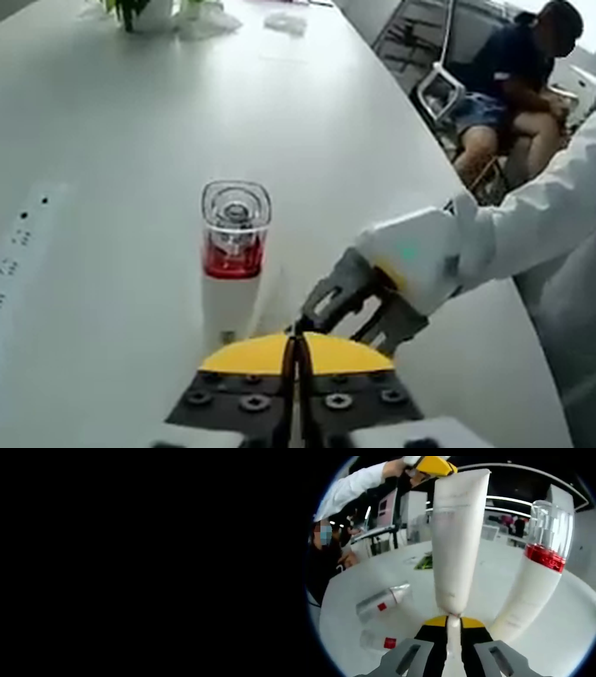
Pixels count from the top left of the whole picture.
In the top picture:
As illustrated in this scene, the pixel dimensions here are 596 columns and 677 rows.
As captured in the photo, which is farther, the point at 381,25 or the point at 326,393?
the point at 381,25

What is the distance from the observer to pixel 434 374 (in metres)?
0.321

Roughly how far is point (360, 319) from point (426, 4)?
2270 millimetres

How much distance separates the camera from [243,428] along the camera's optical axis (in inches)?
2.81

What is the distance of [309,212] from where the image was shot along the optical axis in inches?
17.37

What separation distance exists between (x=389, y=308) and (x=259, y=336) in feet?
0.407

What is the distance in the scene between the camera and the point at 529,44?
124.1cm

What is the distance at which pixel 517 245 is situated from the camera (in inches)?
10.31

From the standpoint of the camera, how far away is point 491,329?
36.6 centimetres

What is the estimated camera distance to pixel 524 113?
1.326m

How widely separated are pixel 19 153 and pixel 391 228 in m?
0.492

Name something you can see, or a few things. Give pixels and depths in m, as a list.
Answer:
- person (506, 84): 1.331 m
- pump bottle (233, 261): 0.216 m

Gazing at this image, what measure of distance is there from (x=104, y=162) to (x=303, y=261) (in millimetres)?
286

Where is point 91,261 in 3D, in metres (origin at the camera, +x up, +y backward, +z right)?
(-0.044, -0.330, -0.209)

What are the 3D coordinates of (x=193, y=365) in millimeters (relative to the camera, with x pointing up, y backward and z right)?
(-123, -288, -87)

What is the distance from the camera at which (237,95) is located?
60.6 centimetres

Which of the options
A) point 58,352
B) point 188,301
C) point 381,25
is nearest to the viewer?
point 58,352

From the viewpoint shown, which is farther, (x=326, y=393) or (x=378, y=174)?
(x=378, y=174)
